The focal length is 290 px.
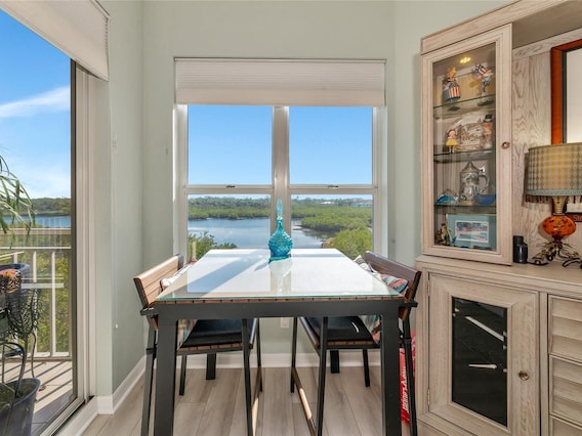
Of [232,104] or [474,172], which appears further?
[232,104]

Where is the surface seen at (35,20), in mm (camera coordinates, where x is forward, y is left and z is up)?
(1132, 1029, 793)

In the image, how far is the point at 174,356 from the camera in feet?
3.78

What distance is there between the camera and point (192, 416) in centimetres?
170

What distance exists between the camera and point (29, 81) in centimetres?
126

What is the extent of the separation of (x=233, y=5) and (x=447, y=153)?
6.21ft

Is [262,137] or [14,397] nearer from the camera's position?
[14,397]

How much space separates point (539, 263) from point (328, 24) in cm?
210

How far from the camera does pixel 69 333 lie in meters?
1.56

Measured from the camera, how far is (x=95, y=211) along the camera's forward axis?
5.55 feet

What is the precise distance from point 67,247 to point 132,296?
23.6 inches

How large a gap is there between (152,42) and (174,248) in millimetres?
1581

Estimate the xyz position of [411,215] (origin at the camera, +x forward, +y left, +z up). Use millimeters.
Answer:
(2219, -904, 19)

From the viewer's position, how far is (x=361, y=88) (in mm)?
2260

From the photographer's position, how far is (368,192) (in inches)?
95.4

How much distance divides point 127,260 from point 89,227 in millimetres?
353

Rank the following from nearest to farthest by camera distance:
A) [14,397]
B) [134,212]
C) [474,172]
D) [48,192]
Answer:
[14,397]
[48,192]
[474,172]
[134,212]

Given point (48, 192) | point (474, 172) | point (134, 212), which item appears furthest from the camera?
point (134, 212)

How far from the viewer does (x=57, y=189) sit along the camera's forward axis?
1.47m

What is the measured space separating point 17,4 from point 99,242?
1145mm

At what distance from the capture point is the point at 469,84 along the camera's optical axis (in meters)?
1.65

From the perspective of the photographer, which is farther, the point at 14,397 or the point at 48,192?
the point at 48,192

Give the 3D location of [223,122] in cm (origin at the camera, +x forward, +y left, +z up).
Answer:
(234, 55, 78)
